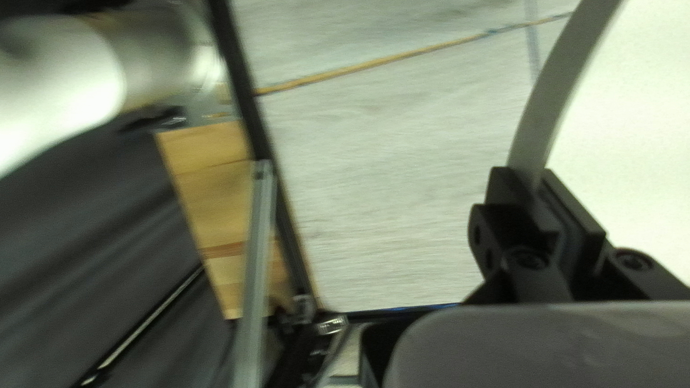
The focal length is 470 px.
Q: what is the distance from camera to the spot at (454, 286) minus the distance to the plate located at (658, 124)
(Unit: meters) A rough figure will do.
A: 0.42 meters.
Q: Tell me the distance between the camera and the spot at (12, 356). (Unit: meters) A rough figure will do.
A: 0.48 meters.
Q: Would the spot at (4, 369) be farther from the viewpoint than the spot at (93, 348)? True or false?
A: False.
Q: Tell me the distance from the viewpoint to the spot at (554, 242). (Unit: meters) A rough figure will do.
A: 0.12 meters.
